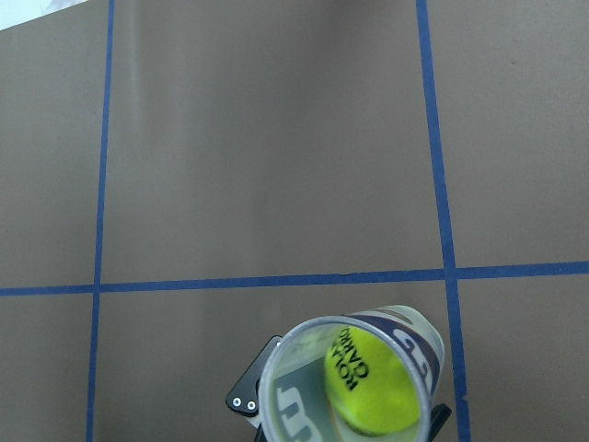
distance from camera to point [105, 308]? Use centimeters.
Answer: ~50.7 centimeters
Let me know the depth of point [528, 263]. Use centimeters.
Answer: ~35.6 centimeters
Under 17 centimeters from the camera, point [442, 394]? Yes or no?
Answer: no
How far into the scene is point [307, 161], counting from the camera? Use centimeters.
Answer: ~44.2 centimeters
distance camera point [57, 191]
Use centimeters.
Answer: ~56.4 centimeters
